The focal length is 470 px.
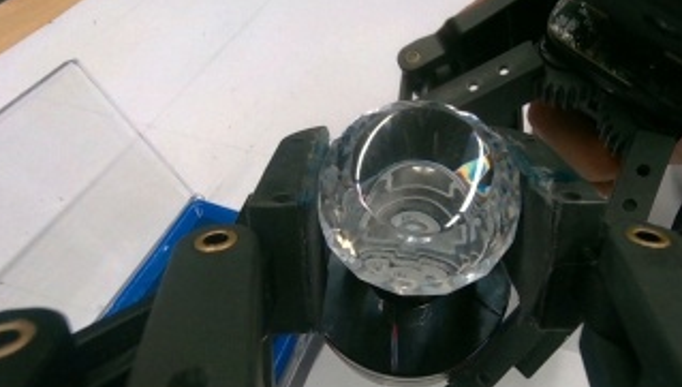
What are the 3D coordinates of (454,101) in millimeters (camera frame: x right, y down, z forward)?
(35, -29, 143)

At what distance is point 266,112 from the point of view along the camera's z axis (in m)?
0.317

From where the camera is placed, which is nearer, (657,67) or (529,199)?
(529,199)

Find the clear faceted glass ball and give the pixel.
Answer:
[420, 214]

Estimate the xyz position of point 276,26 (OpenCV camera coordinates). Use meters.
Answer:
(-0.051, -0.136, 0.386)

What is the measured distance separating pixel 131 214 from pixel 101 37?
0.192 metres

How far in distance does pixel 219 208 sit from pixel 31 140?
3.31 inches

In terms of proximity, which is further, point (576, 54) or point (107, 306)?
point (107, 306)

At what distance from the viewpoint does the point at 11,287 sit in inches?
9.48

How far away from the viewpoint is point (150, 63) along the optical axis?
35.9cm

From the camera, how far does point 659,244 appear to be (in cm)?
6.7

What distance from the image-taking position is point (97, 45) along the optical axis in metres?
0.376

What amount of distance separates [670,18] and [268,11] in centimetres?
35.2

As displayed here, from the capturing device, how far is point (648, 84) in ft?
0.378

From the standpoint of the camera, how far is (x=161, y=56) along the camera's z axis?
364 mm

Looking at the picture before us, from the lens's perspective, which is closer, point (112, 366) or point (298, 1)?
point (112, 366)

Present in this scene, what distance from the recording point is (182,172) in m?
0.285

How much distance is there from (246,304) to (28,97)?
0.170 meters
